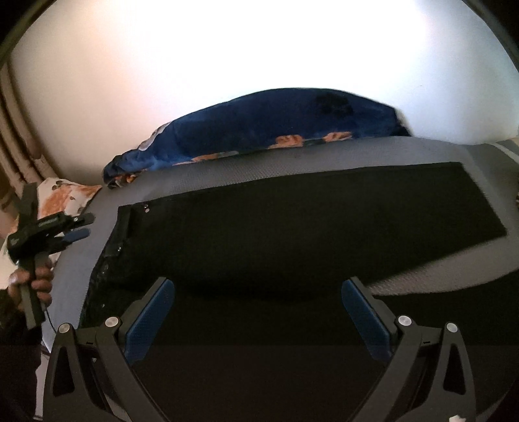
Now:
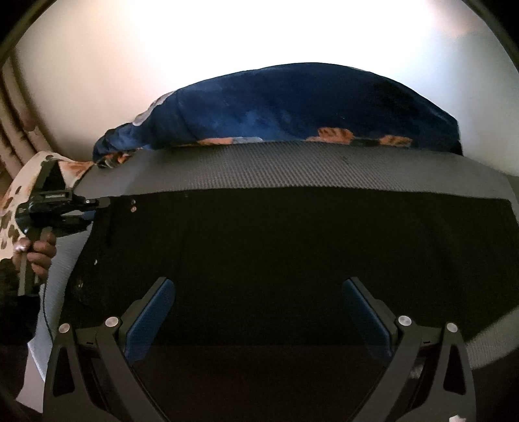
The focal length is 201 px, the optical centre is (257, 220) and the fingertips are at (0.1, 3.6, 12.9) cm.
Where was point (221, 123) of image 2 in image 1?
[207, 143]
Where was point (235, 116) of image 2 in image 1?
[217, 137]
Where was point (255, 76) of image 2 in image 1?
[228, 106]
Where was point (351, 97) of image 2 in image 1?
[297, 111]
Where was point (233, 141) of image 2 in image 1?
[217, 156]
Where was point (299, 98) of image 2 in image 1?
[260, 118]
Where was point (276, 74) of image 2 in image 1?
[242, 103]
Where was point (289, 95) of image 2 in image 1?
[253, 117]
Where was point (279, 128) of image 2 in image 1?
[249, 142]
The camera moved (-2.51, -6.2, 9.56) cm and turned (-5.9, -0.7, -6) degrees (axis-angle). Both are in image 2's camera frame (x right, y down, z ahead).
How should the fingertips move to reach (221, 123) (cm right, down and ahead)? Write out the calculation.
In image 1: (207, 143)
Lens distortion: too large to triangulate
Depth by eye ≈ 27.3 cm
Right of the camera ≈ -5.4 cm
Down from the camera ≈ -14.5 cm
Offset = (right, down, depth) − fingertips = (-5.4, -14.5, 27.3) − (0.1, 3.6, 12.9) = (-5.5, -18.1, 14.4) cm
Would closing now pinch that exact spot? no
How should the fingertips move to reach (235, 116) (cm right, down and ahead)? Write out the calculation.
In image 1: (217, 137)
Lens distortion: too large to triangulate
Depth by eye ≈ 26.1 cm
Right of the camera ≈ -3.2 cm
Down from the camera ≈ -14.9 cm
Offset = (right, down, depth) − fingertips = (-3.2, -14.9, 26.1) − (0.1, 3.6, 12.9) = (-3.3, -18.5, 13.2) cm
Would closing now pinch that exact spot? no
